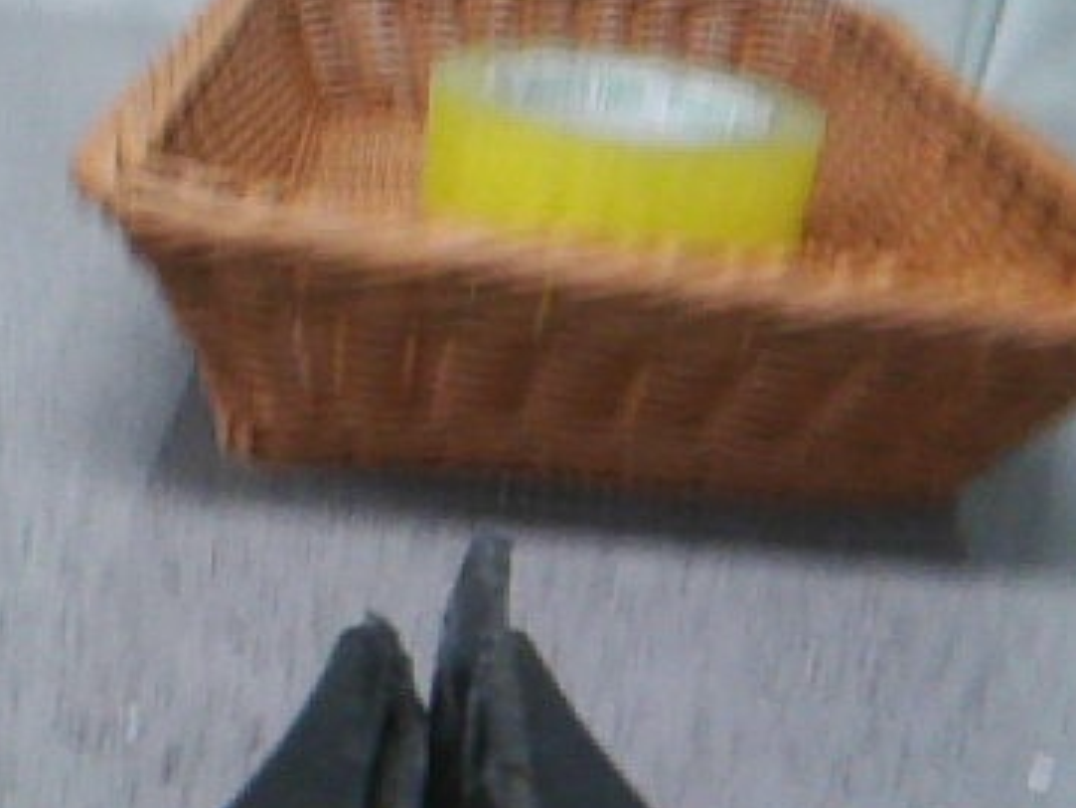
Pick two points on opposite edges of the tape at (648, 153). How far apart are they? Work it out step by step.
True size ≈ 10.3 cm
Edge pixels: (429, 125), (814, 170)
Size in pixels = √((814 - 429)² + (170 - 125)²) = 388 px
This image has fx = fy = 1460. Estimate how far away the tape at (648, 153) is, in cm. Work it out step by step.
Depth = focal length · true size / size in pixels = 1460 · 10.3 / 388 = 38.8 cm
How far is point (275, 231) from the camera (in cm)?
27.5
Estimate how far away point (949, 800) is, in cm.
25.0
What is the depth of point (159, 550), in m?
0.297
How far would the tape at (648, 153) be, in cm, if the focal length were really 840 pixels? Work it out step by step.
Depth = focal length · true size / size in pixels = 840 · 10.3 / 388 = 22.3 cm
